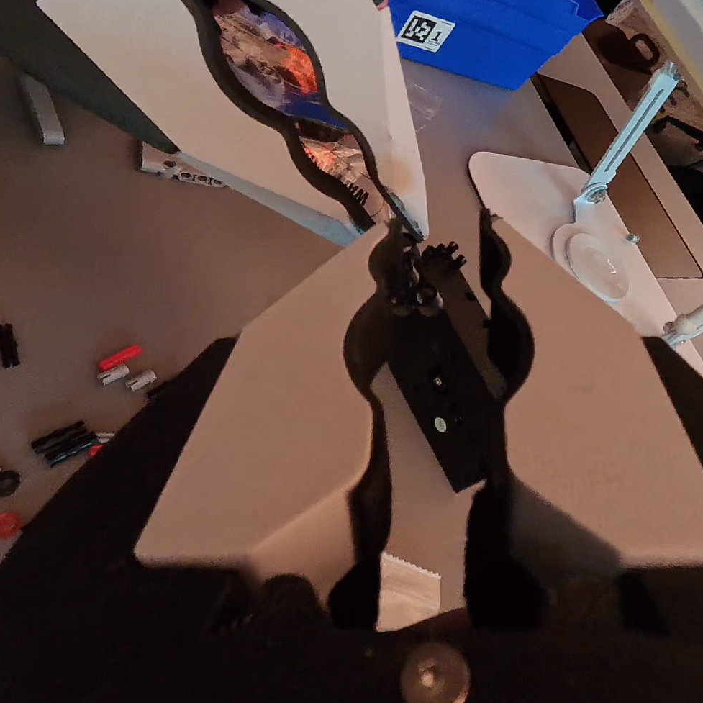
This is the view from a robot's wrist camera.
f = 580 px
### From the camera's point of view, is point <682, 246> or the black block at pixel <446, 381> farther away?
That's point <682, 246>.

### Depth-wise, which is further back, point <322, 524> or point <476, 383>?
Point <476, 383> lies farther out.

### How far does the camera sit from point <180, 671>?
5.7 centimetres from the camera.

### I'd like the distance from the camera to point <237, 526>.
7.2 centimetres, roughly.

